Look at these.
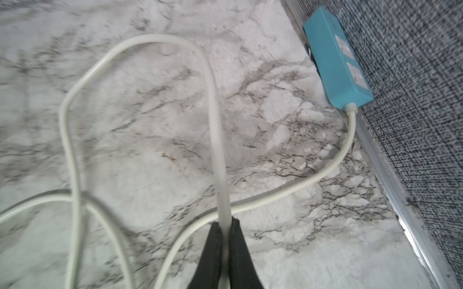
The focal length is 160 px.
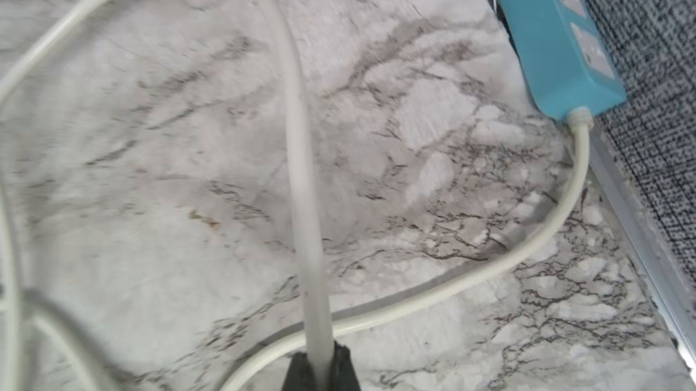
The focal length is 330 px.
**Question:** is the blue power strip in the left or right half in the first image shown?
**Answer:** right

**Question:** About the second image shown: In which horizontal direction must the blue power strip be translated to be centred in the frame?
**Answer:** left

